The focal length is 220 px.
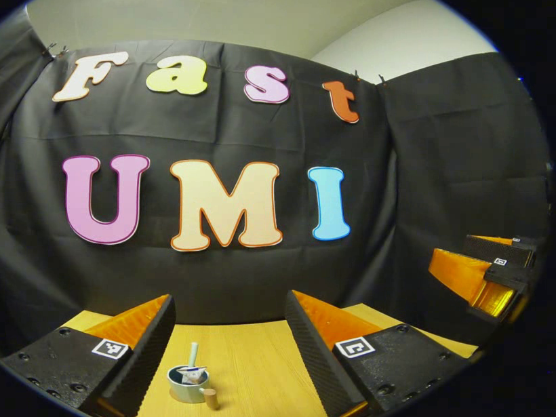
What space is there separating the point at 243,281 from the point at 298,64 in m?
1.158

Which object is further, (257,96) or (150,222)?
(257,96)

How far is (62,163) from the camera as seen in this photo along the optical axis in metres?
0.421

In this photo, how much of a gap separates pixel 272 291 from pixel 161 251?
0.406 metres

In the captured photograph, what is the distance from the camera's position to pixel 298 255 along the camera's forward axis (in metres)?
0.743

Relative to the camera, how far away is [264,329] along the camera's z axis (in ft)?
2.076

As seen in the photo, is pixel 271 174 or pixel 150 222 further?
pixel 271 174

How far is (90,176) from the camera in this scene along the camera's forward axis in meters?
0.464

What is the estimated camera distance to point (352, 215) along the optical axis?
0.848m

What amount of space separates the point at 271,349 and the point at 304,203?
1.817 feet

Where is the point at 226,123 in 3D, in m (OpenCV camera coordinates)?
(-0.171, -0.345, 0.698)

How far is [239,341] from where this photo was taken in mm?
547

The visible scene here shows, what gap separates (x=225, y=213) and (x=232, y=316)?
41.4 cm

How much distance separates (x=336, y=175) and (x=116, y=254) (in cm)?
83.3

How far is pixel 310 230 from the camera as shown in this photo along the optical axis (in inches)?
30.25

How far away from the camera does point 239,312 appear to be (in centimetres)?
67.0

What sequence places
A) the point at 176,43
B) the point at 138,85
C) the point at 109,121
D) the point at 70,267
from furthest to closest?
the point at 176,43 → the point at 138,85 → the point at 109,121 → the point at 70,267

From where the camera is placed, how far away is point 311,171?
0.774m

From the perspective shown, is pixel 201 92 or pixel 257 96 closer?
pixel 201 92

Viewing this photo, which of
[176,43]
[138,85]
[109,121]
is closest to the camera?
[109,121]

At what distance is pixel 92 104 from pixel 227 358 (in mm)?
1054

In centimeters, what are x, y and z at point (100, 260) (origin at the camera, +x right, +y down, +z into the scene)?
(-52.7, 19.1, 48.0)

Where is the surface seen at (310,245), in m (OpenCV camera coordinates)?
(0.121, 0.151, 0.765)
